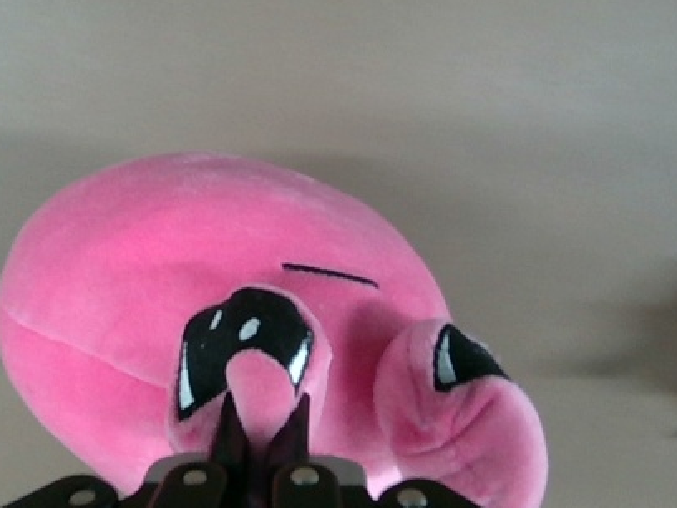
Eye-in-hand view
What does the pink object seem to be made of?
Soft plush fabric
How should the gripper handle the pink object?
Close the jaws gently around a part that sticks out and lift slowly, so it isn't torn or dropped.
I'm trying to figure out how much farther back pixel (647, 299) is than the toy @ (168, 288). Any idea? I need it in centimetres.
34.8 cm
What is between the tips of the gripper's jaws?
A rounded pink part of the plush toy
